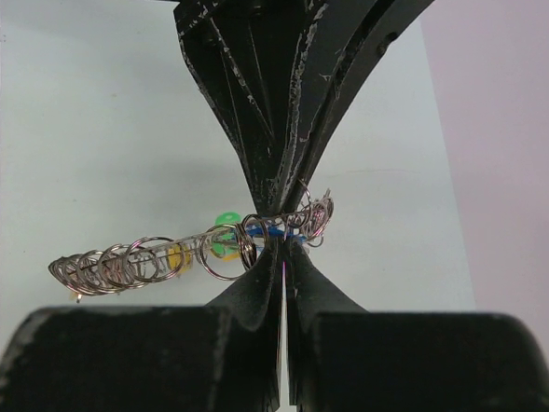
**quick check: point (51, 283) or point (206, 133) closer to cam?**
Point (51, 283).

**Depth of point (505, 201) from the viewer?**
610mm.

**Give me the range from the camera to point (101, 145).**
373mm.

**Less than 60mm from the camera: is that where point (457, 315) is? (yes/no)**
Yes.

